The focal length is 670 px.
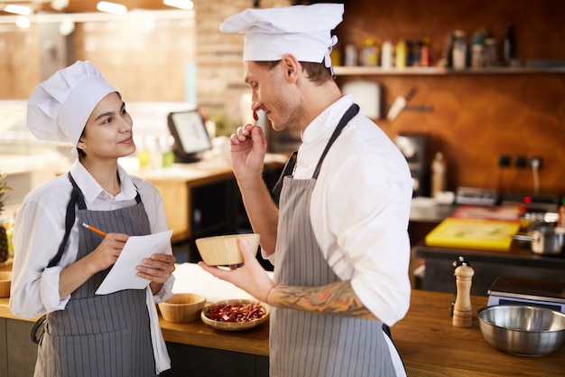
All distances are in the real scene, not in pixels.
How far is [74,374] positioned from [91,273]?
335mm

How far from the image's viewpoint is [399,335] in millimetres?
2145

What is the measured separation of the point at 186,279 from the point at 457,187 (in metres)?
3.75

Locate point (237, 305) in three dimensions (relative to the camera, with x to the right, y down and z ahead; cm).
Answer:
(-16, 41, 237)

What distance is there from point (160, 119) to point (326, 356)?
6.14 meters

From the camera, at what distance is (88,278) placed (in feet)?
6.64

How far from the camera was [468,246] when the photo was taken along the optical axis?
154 inches

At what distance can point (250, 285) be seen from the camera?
1.60m

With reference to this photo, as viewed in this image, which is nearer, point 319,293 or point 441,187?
point 319,293

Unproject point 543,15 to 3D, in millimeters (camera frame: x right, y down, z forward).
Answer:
(2203, -1453, 5609)

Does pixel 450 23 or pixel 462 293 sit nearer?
pixel 462 293

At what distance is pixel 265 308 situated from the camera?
2.32 metres

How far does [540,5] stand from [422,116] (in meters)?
1.34

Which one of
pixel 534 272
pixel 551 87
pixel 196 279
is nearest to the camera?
pixel 196 279

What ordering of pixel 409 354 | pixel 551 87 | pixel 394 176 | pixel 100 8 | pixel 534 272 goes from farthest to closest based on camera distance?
1. pixel 100 8
2. pixel 551 87
3. pixel 534 272
4. pixel 409 354
5. pixel 394 176

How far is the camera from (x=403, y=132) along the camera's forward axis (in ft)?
20.2

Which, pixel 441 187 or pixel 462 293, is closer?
pixel 462 293

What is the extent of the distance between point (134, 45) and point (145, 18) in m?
0.39

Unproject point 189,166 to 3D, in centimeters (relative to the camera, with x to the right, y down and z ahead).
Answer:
(-74, -17, 529)

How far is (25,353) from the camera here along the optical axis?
256cm

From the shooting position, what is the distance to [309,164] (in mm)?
1738

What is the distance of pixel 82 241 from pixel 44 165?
3412 millimetres

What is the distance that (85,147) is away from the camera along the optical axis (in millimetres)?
2105
